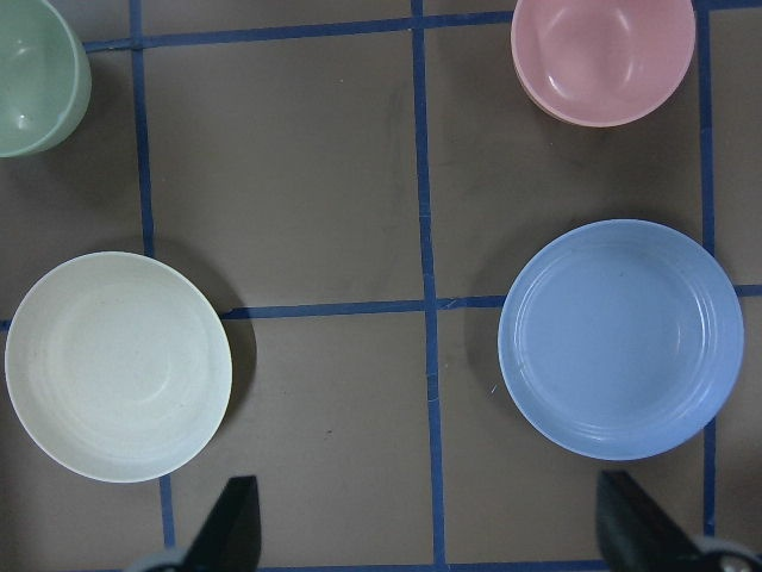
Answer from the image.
How far laterally do the gripper fingers have to travel to be aligned with the plate at <620, 336>? Round it.
0.19 metres to the right
How far is the plate at <620, 336> from me, looking through this camera? Round it.
0.48 metres
